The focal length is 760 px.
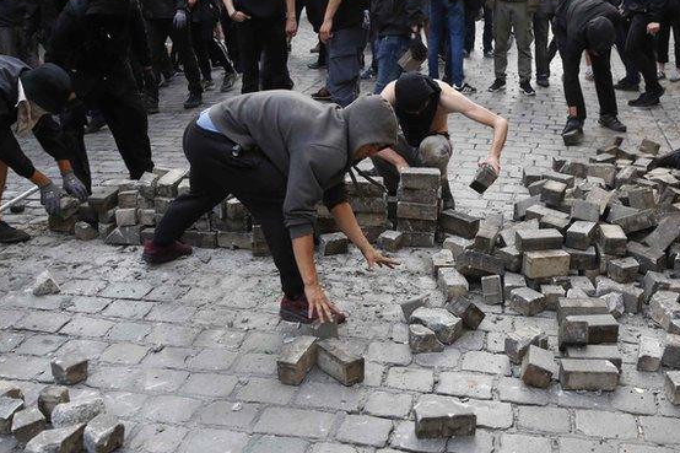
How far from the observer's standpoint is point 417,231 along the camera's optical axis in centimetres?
535

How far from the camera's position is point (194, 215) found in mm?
5130

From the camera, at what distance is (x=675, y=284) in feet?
14.7

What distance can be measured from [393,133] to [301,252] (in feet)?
2.43

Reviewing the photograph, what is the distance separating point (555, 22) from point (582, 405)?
5991 millimetres

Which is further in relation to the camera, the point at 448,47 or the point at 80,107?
the point at 448,47

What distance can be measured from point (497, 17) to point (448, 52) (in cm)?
78

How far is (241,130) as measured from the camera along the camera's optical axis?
13.9 ft

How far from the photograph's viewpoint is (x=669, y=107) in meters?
9.08

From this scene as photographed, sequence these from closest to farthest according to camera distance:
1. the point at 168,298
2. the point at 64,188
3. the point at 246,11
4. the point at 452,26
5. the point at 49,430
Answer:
the point at 49,430 → the point at 168,298 → the point at 64,188 → the point at 246,11 → the point at 452,26

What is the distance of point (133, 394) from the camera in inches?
154

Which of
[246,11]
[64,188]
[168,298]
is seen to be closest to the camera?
[168,298]

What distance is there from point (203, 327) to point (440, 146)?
1996mm

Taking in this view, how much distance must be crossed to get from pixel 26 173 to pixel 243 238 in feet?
5.39

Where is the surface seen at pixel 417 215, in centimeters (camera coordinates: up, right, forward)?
(8, 55, 529)

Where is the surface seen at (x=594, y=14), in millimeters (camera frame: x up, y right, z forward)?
(2228, 2668, 7732)

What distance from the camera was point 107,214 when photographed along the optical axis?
597cm

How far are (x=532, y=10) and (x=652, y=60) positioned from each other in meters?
1.62

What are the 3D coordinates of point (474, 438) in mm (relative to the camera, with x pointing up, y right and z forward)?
(-960, 610, 3398)

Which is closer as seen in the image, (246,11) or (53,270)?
(53,270)

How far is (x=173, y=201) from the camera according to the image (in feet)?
17.2

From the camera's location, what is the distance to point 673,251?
15.6 feet

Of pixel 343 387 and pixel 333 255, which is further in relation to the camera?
pixel 333 255
